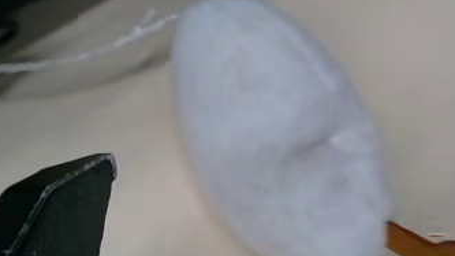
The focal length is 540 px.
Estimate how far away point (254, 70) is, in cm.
14.2
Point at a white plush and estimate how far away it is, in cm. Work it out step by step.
Position in the image: (280, 134)
Endpoints: (232, 233), (372, 119)
Span in the image = sqrt((372 - 232)^2 + (233 - 119)^2) = 181 px
Physical span ≈ 5.1 cm
Depth = focal length * physical span / span in the image = 540 * 5.1 / 181 = 15.2 cm
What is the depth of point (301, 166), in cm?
14.2
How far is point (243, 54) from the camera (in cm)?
14.4
